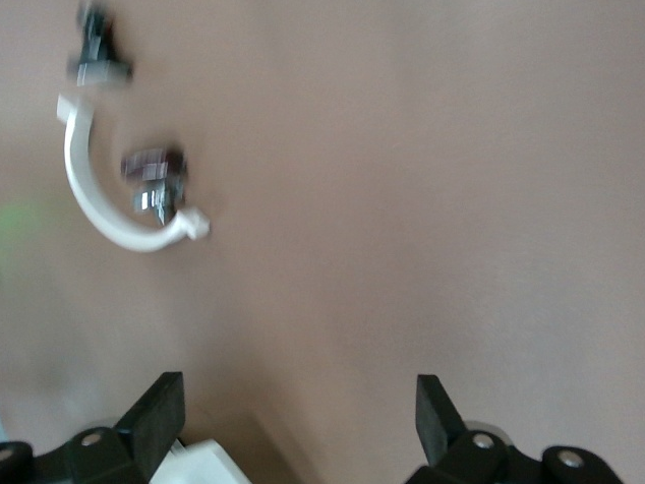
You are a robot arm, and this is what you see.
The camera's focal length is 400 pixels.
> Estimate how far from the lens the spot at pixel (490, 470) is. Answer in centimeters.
approximately 9.4 centimeters
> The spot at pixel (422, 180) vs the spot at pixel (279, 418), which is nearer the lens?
the spot at pixel (422, 180)
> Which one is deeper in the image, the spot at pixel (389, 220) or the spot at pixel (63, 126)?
the spot at pixel (63, 126)
